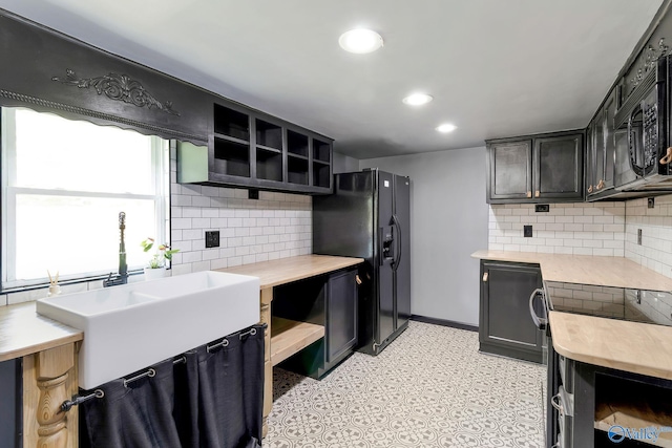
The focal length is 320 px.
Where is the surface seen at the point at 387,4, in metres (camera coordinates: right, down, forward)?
(0.20, -0.83, 1.22)

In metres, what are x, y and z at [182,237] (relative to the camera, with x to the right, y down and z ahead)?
(-1.06, 0.09, 2.23)

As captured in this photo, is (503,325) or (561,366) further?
(503,325)

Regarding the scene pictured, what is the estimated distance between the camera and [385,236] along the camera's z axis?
3.24 metres

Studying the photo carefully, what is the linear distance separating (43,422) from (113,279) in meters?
0.77

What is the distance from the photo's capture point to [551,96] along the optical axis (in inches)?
84.0

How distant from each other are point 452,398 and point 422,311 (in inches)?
71.6

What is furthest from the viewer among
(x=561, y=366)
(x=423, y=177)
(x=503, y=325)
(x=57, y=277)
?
(x=423, y=177)

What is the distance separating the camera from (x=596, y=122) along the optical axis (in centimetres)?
246

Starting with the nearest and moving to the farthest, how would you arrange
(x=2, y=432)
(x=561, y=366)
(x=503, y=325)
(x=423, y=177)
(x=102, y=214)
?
(x=2, y=432) < (x=561, y=366) < (x=102, y=214) < (x=503, y=325) < (x=423, y=177)

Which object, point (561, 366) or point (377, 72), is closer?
point (561, 366)

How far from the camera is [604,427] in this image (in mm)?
982

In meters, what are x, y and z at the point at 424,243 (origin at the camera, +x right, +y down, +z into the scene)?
(1.14, 0.26, 4.13)

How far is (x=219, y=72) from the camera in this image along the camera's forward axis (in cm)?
181

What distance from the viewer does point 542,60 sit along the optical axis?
5.41 feet

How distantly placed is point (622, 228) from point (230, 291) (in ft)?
11.6

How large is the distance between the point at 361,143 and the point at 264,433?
2.79m

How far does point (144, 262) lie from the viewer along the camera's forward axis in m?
2.09

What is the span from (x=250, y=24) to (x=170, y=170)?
1209 mm

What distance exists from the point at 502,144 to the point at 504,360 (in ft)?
6.90

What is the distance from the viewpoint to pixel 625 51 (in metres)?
1.55

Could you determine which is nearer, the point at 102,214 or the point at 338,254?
the point at 102,214

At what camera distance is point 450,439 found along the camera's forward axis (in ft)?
6.40
